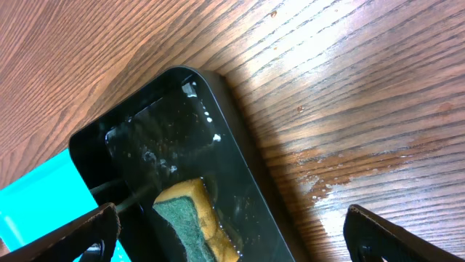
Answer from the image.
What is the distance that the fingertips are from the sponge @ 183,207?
Roughly 13 cm

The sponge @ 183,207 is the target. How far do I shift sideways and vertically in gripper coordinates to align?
Left: 4 cm and down: 8 cm

